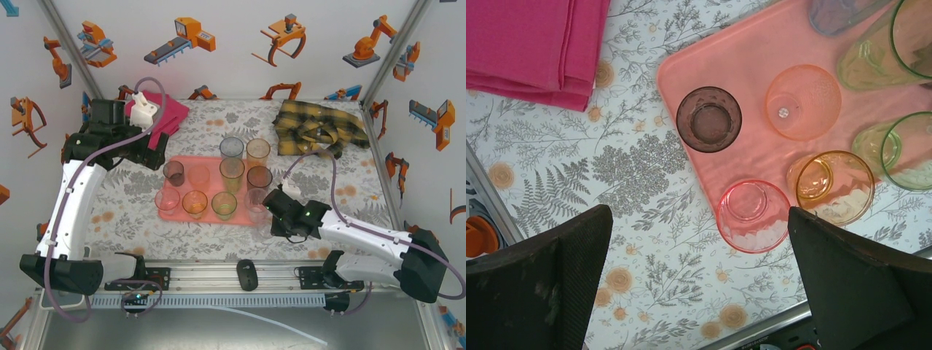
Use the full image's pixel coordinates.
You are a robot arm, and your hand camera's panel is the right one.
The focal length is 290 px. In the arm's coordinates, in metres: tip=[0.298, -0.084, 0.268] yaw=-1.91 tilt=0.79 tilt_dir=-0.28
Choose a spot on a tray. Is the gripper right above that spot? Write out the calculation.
Tray: at (742, 65)
Where the gripper would land: (713, 174)
Offset right in the picture ≈ 0.040 m
Offset up in the picture ≈ 0.147 m
Picture right, in the arm's axes = (cos(yaw), sin(yaw)) = (cos(-1.91), sin(-1.91)) = (-0.333, -0.943)
Picture up, in the arm's axes = (-sin(yaw), cos(yaw)) = (0.943, -0.333)
Move = offset right × picture right + offset up × picture up = 0.040 × (-0.333, -0.943) + 0.147 × (0.943, -0.333) = (0.125, -0.087) m
Goal = tip + move = (0.298, -0.084) + (0.125, -0.087) = (0.423, -0.171) m
Distance to move = √(0.125² + (-0.087)²) = 0.152 m
Lined up (within 0.02 m)? 0.152 ≥ 0.02, so no
